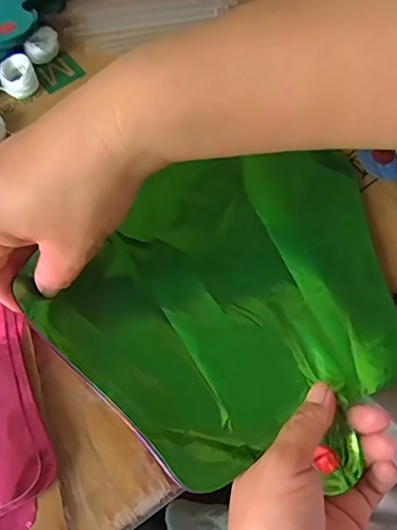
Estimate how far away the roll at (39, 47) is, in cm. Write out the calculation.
Endpoints: (29, 58), (57, 33)
Real size: about 2.9 cm
Size in pixels = sqrt((57 - 29)^2 + (58 - 33)^2) = 38 px
Focal length: about 470 px
Distance from the camera = focal length * real size / size in pixels = 470 * 2.9 / 38 = 35.9 cm
